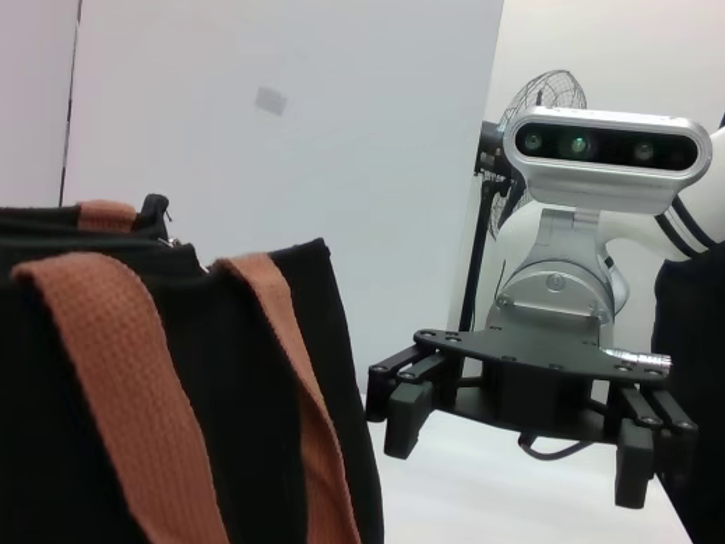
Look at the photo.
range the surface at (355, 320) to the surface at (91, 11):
40 centimeters
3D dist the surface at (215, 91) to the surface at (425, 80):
21 centimeters
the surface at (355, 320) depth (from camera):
86 centimeters
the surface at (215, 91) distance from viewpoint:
84 centimeters
